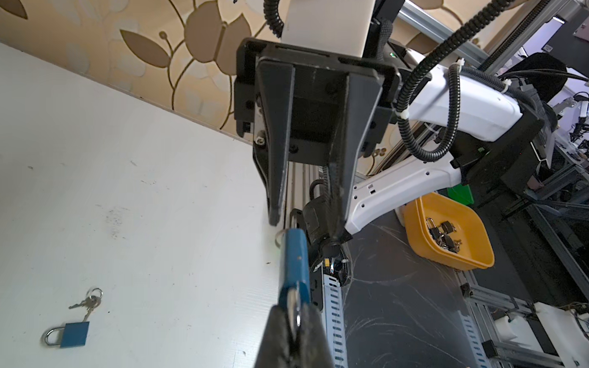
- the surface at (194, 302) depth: 45 cm
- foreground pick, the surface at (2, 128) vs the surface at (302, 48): the surface at (302, 48)
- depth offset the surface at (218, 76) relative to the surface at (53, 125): 16 cm
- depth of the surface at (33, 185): 44 cm
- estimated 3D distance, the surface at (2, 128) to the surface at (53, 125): 6 cm
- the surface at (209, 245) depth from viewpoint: 51 cm
